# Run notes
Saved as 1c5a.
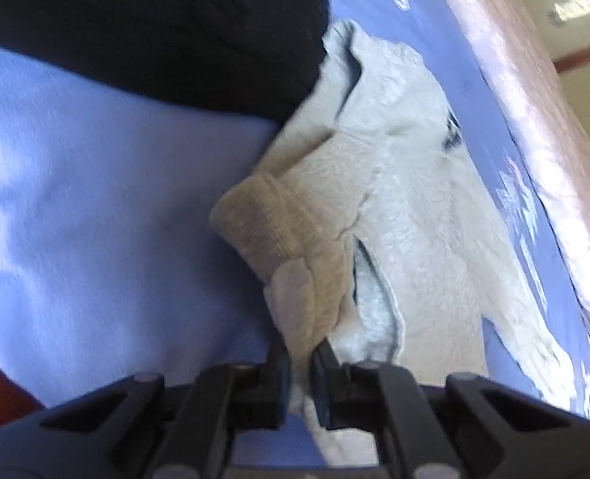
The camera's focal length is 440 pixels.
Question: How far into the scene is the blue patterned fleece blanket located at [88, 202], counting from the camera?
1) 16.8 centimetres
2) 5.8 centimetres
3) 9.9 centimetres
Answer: 1

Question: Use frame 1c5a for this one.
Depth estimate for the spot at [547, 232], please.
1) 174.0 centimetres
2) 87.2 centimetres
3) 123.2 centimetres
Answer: 2

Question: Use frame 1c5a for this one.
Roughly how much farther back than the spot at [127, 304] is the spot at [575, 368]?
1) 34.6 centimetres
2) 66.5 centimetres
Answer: 2

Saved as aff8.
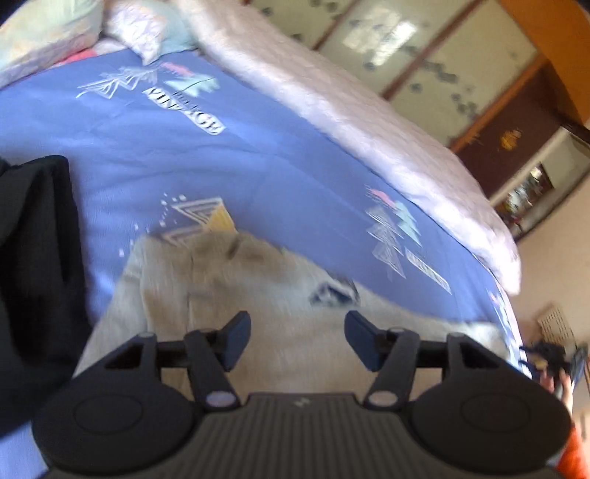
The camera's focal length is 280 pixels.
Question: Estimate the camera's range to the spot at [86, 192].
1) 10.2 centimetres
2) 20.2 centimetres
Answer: 2

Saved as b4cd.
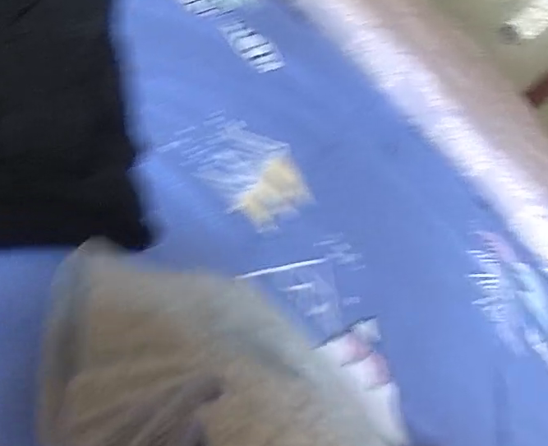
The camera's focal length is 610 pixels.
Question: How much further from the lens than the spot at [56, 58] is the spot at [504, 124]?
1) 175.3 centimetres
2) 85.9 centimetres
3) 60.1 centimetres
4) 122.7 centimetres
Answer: 2

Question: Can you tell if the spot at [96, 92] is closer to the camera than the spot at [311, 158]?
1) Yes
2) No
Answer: 1

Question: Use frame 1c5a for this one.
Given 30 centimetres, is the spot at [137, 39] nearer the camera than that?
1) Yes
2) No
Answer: 1

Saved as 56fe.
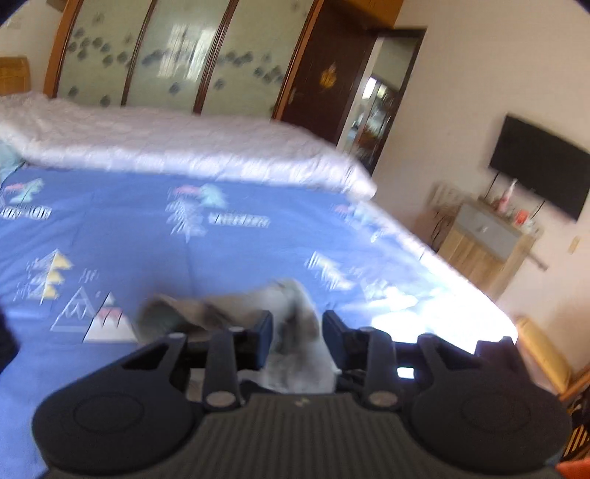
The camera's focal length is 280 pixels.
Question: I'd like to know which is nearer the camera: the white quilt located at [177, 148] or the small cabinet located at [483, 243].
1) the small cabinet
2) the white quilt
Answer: 2

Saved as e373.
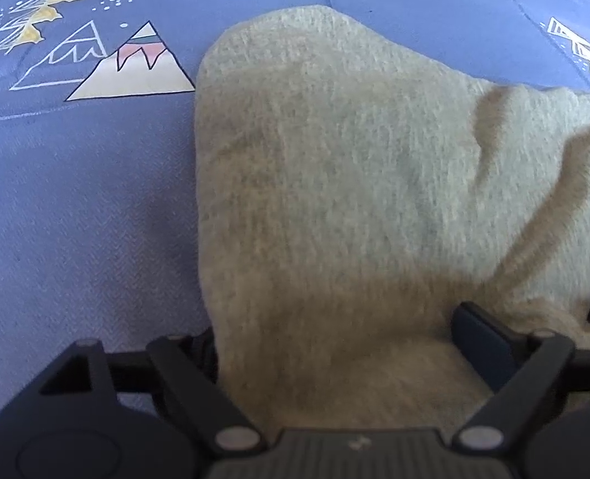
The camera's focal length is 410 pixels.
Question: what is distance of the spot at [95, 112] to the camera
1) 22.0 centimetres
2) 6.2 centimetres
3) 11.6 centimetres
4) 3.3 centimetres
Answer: 1

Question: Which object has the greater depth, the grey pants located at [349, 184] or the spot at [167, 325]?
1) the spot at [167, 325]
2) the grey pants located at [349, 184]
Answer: 1

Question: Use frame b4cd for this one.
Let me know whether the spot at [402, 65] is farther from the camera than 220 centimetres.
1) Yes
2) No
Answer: 2

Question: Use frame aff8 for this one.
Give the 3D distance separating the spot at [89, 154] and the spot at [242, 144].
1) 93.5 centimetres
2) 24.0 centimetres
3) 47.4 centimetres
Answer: 2

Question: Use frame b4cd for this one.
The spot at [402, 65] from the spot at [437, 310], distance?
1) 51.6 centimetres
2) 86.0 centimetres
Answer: 1

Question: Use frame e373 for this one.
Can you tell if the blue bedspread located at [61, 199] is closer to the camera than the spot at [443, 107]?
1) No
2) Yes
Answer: 1

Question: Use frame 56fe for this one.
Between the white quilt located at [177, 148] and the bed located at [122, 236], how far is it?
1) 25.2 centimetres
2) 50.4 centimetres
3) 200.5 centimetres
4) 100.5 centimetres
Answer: 2

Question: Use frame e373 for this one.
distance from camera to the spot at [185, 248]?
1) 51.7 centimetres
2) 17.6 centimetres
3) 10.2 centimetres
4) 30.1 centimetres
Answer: 2

